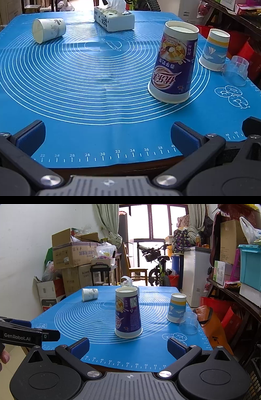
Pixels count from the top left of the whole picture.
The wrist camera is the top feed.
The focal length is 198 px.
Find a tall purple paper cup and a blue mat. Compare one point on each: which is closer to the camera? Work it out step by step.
Tall purple paper cup: at (174, 64), depth ≈ 29.3 cm
Blue mat: at (69, 72), depth ≈ 39.6 cm
Comparison: 29.3 < 39.6
Answer: tall purple paper cup
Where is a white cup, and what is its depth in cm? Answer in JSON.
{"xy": [49, 29], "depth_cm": 48.7}
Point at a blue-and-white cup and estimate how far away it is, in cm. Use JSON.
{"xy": [213, 50], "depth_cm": 39.9}
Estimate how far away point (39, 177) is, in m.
0.061
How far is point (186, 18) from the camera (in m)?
1.553
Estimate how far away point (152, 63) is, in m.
0.434
